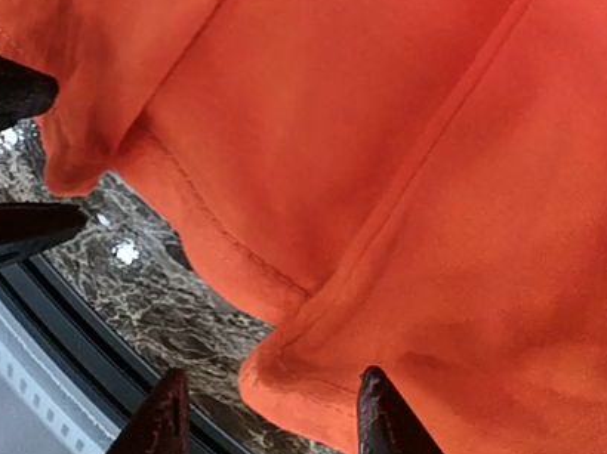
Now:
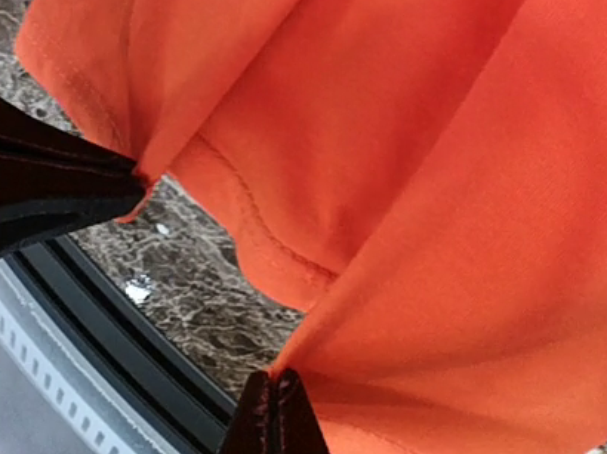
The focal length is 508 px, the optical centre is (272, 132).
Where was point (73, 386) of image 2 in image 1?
[32, 376]
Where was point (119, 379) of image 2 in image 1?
[76, 373]
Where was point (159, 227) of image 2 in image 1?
[99, 217]
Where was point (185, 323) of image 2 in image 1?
[135, 321]
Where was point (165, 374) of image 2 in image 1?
[120, 372]
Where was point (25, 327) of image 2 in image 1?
out of view
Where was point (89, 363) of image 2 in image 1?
[46, 355]
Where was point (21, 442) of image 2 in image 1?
out of view
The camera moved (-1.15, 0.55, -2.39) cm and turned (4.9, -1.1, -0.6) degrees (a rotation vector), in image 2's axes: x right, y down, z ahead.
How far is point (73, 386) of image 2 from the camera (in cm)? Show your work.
In image 1: (32, 376)
Lens distortion: too large to triangulate
Depth by eye ≈ 22.4 cm
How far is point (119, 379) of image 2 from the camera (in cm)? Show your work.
In image 1: (76, 373)
Lens distortion: too large to triangulate
Depth by eye ≈ 20.5 cm
